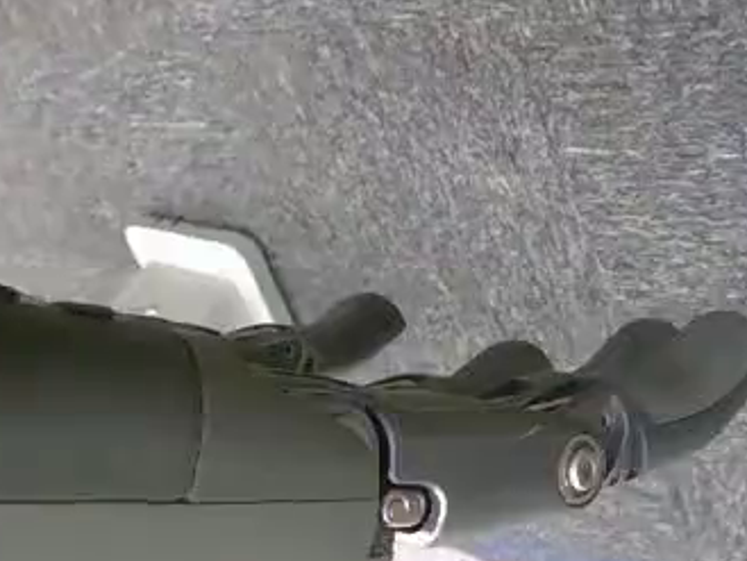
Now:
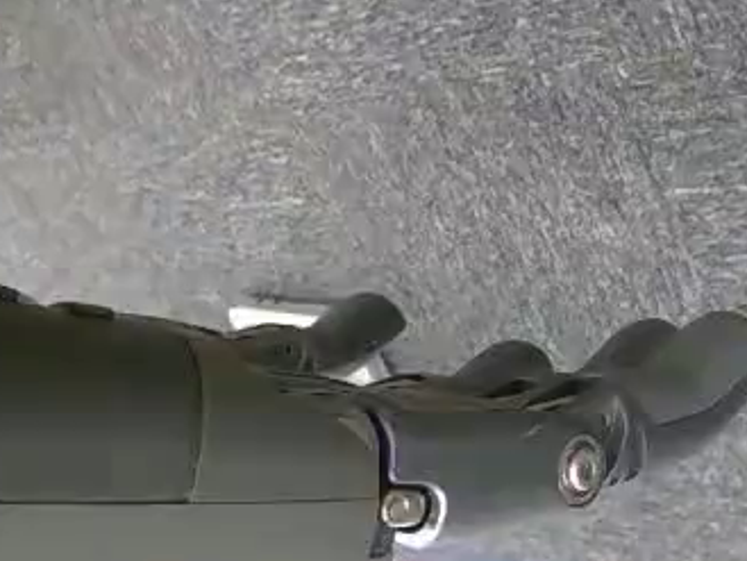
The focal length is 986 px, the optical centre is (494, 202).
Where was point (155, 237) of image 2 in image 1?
[53, 148]
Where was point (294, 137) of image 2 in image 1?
[200, 61]
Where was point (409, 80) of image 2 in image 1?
[320, 17]
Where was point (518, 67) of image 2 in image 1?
[428, 16]
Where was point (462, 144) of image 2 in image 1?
[367, 85]
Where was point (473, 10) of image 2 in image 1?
out of view
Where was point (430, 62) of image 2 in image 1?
[341, 2]
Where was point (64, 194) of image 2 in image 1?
out of view
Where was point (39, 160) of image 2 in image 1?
out of view
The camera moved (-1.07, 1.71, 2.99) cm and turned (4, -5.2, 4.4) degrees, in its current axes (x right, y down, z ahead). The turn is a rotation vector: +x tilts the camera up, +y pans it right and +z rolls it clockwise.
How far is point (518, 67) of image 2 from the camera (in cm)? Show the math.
Same point in image 1: (428, 16)
Lens distortion: small
Without the rotation = (428, 16) rotated by (-4, 5.2, -4.4) degrees = (506, 89)
Parallax in y = 89 - 67 = 22 px
Pixels from centre = 89 - 202 = -113 px
Depth = (focal length * move down - pixels from centre * move ahead) / parallax = (986 * 1.71 - (-113) * 2.99) / 22 = (1686.06 - (-337.87)) / 22 = 2023.93 / 22 = 92.0 cm
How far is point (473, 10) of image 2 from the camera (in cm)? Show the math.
Same point in image 1: out of view, so can't triangulate
Depth by eye ~ 90.0 cm
